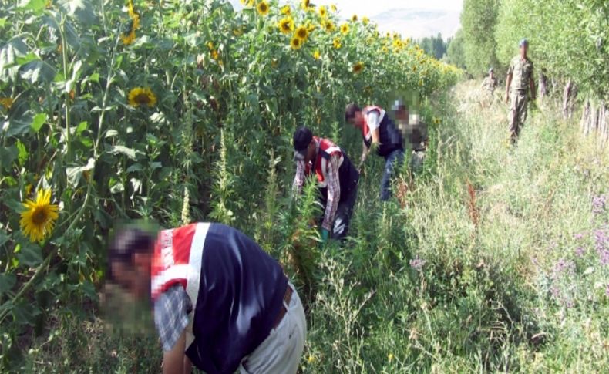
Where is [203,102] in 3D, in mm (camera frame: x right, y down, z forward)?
(-915, -759, 5609)

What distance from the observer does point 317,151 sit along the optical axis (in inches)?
192

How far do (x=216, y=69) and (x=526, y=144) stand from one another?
4756 millimetres

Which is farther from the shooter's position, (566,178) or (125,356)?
(566,178)

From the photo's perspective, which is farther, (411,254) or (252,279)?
(411,254)

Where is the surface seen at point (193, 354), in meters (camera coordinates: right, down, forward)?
(-0.46, 0.69, 2.55)

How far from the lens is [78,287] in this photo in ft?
11.5

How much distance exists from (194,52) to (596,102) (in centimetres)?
651

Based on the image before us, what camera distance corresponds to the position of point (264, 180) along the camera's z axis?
19.5 feet

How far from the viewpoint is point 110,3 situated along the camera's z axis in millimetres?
3727

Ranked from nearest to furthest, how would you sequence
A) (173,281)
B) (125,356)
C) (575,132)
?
(173,281)
(125,356)
(575,132)

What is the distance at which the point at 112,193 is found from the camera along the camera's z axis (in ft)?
13.5

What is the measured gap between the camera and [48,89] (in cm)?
317

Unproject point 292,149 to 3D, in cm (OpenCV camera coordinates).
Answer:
(-11, -35, 594)

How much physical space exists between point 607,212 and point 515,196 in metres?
1.09

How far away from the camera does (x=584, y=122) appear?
411 inches

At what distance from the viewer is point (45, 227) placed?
121 inches

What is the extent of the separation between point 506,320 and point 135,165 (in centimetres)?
254

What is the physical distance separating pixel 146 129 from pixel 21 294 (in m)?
1.57

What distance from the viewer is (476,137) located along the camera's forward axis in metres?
8.90

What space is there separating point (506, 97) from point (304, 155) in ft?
26.0

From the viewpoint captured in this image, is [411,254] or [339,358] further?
[411,254]

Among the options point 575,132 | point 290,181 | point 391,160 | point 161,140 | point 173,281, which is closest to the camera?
point 173,281
